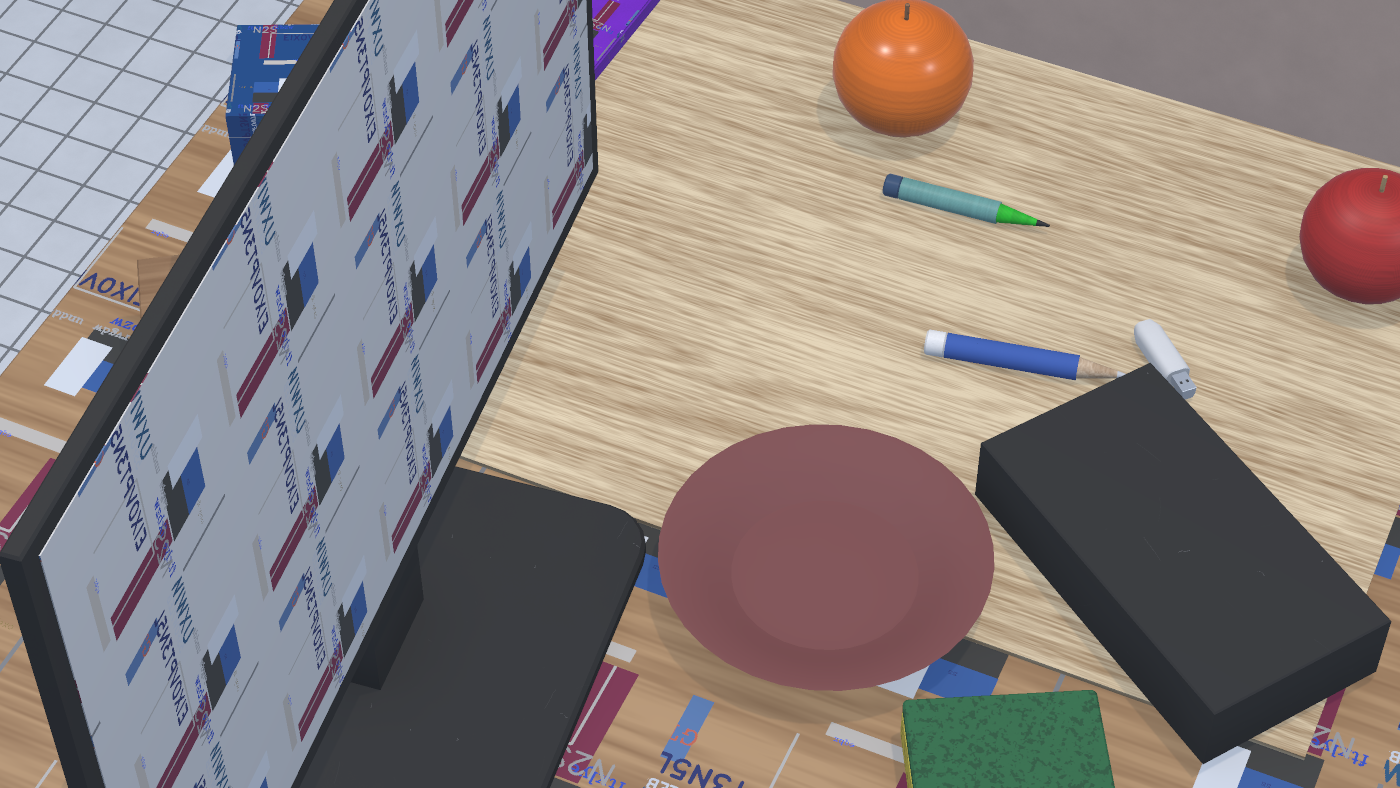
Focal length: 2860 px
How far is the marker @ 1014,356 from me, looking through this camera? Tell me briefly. The depth of the marker @ 1014,356 is 1.45 m.
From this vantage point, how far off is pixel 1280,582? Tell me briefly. From where the picture was taken, pixel 1280,582 is about 1.32 m away.
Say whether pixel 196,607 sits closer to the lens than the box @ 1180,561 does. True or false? true
